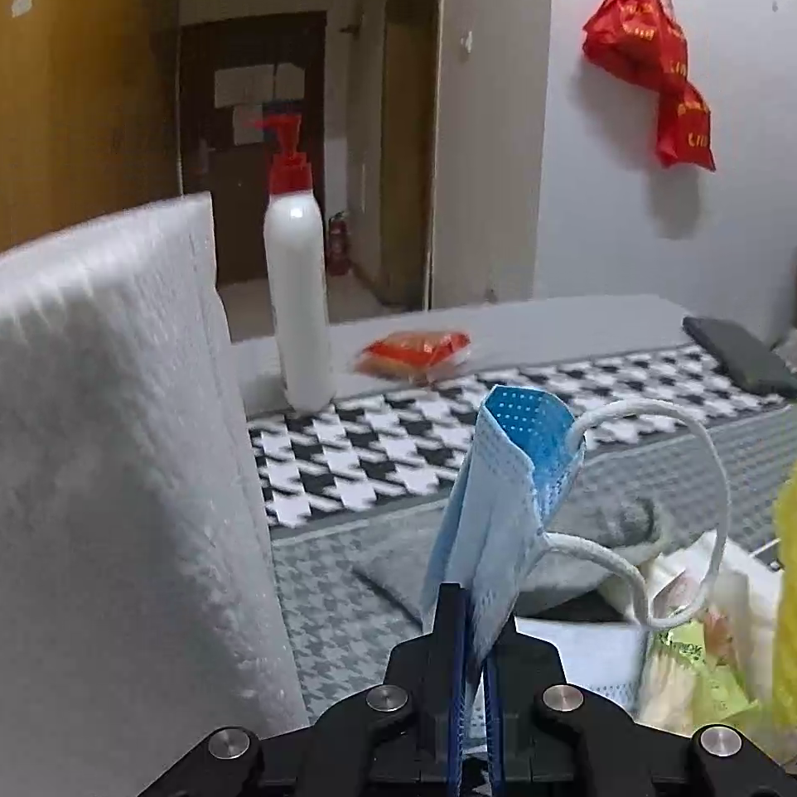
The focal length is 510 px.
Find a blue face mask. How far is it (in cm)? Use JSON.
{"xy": [509, 503], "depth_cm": 9.3}
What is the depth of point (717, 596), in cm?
18.9
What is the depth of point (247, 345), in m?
0.437
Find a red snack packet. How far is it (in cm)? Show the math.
Location: (418, 350)
Edges: (360, 356), (456, 356)
Size in the image = 456 − 360 = 96 px
True size ≈ 7.5 cm
Depth = focal length × true size / size in the image = 510 × 7.5 / 96 = 39.8 cm
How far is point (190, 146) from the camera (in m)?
2.600
